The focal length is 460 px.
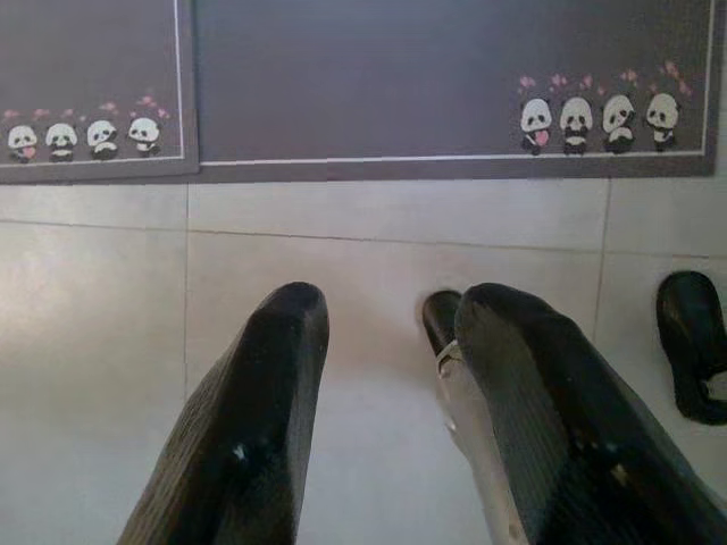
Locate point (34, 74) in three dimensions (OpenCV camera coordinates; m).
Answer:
(-0.486, -0.289, 0.669)

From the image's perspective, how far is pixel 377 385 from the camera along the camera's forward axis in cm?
65.4

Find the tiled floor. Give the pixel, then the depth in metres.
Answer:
(102, 341), 0.709 metres

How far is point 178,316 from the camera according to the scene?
689 mm

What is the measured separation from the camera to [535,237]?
60.5 cm

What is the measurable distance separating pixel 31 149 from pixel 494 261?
0.697 m

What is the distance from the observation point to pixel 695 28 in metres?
0.551

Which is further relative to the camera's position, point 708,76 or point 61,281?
point 61,281

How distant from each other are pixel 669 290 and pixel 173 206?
0.684m

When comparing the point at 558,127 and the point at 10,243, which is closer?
the point at 558,127

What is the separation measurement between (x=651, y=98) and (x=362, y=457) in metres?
0.611

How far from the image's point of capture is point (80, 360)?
718 mm

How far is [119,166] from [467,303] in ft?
2.293

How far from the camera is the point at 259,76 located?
2.043ft

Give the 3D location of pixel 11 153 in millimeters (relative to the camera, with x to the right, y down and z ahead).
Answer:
(-535, -178, 689)

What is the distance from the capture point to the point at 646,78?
563 millimetres

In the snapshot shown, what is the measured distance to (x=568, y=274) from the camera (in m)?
0.607
